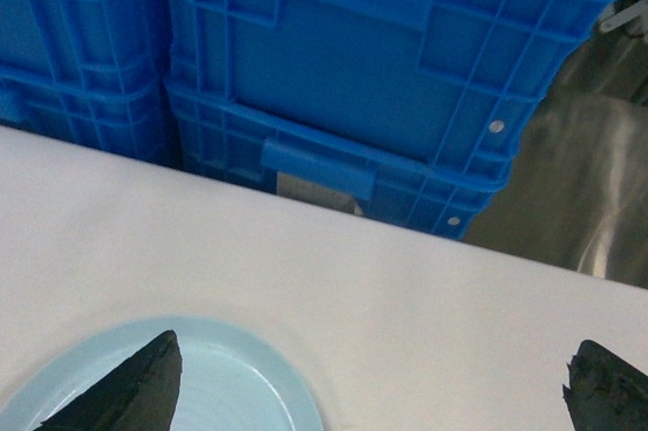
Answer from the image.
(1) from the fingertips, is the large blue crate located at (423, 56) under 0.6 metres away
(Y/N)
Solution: Y
